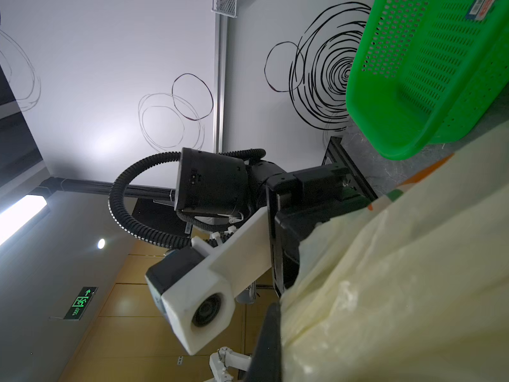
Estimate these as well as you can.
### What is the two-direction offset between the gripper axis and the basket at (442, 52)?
255mm right / 120mm up

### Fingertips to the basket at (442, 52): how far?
436mm

